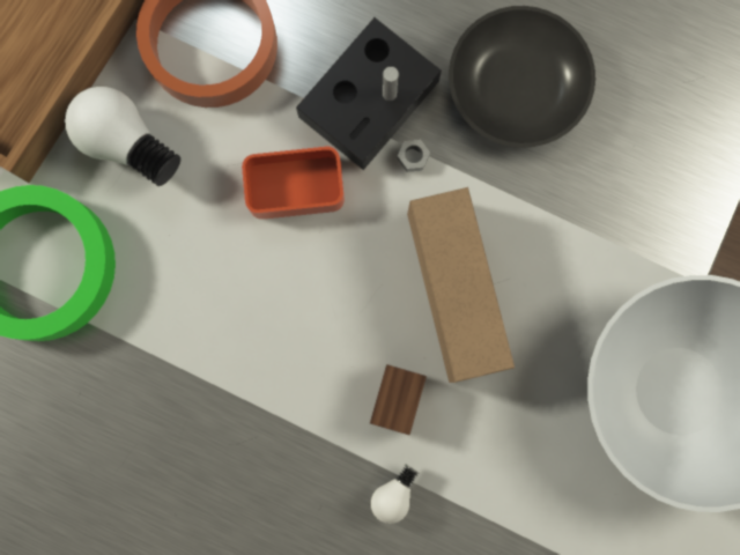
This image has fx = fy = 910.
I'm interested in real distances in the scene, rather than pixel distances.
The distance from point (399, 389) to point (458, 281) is 8 cm.
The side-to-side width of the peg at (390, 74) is 1 cm.
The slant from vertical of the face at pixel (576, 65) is 43 degrees.
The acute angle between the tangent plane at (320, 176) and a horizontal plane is 0 degrees.
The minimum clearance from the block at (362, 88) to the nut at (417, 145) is 1 cm.
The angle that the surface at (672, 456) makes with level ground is 38 degrees.
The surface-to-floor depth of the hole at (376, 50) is 2 cm.
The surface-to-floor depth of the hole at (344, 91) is 1 cm.
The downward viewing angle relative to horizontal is 83 degrees.
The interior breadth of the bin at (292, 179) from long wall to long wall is 4 cm.
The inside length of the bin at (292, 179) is 6 cm.
